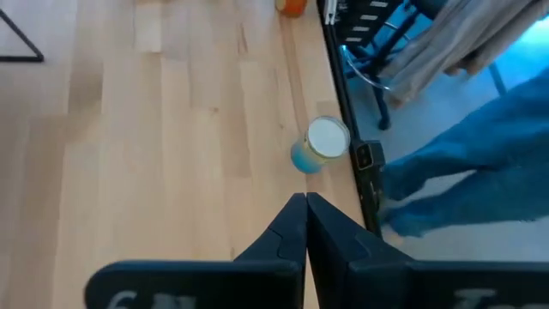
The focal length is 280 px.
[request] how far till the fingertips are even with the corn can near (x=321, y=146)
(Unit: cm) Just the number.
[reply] 29.4
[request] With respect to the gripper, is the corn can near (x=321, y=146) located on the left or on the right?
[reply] right
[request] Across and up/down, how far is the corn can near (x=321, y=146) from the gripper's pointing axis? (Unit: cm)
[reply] right 5.4, down 6.9
